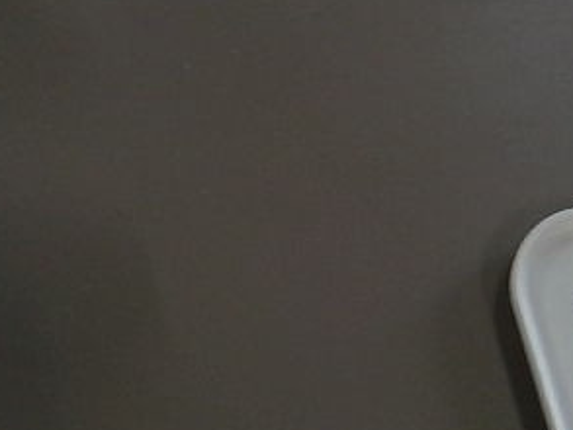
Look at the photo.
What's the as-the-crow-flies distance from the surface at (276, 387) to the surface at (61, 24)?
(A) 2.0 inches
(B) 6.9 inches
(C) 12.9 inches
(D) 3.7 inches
(B)

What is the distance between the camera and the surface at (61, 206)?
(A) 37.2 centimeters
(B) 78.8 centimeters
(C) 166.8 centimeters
(A)

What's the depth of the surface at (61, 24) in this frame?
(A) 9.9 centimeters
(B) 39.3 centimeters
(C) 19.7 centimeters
(B)

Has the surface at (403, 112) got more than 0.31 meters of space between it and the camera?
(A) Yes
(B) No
(A)

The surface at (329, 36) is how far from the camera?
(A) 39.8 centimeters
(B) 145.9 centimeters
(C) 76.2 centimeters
(A)

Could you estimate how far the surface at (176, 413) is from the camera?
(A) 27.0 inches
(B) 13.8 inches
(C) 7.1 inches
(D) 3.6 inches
(B)

